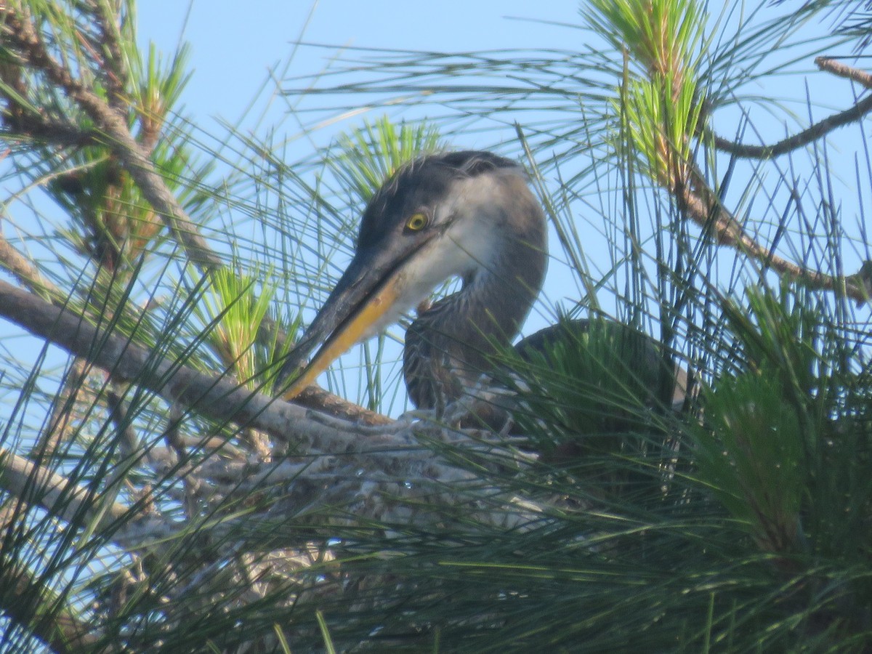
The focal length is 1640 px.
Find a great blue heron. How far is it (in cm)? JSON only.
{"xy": [428, 253], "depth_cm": 128.5}
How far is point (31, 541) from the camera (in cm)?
75.0
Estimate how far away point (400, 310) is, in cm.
125.3
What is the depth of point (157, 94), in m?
1.221
